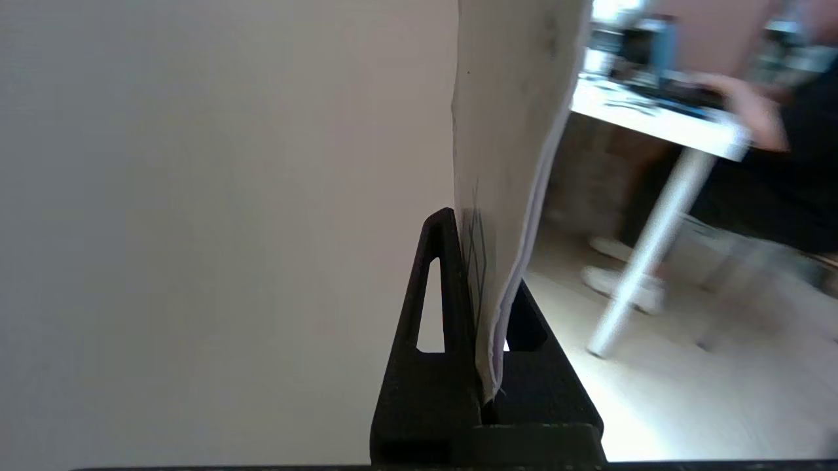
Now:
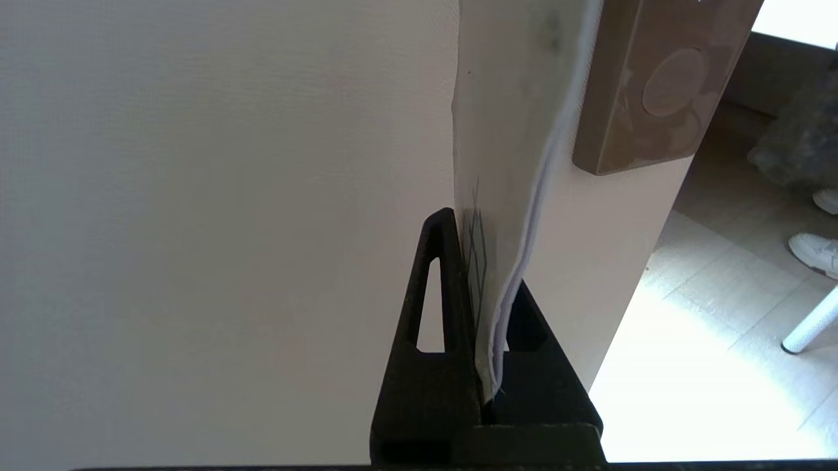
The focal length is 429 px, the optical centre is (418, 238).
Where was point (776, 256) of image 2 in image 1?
[575, 285]
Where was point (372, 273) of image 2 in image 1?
[311, 181]
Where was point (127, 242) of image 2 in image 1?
[65, 78]
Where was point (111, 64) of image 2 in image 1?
out of view
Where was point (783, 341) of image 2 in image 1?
[592, 349]
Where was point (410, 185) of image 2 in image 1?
[357, 86]
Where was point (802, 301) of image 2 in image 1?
[597, 318]
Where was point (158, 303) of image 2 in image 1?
[75, 177]
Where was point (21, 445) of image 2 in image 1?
out of view
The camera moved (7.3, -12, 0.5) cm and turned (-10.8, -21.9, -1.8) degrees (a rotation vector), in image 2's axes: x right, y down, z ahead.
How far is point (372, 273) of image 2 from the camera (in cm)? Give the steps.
Match in image 1: (311, 181)
Lens distortion: small
With the camera's turn undone = (311, 181) rotated by (10.8, 21.9, 1.8) degrees = (480, 96)
Shift in y = 96 - 273 = -177 px
Pixels from centre = 96 - 238 = -142 px
Depth = (focal length * move down - pixels from centre * move ahead) / shift = (429 * (-12) - (-142) * 0.5) / (-177) = (-5148 - (-71)) / (-177) = -5077 / (-177) = 28.7 cm
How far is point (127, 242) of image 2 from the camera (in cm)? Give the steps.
Match in image 1: (65, 78)
Lens distortion: small
With the camera's turn undone = (65, 78) rotated by (10.8, 21.9, 1.8) degrees = (271, 14)
Shift in y = 14 - 242 = -228 px
Pixels from centre = 14 - 238 = -224 px
Depth = (focal length * move down - pixels from centre * move ahead) / shift = (429 * (-12) - (-224) * 0.5) / (-228) = (-5148 - (-112)) / (-228) = -5036 / (-228) = 22.1 cm
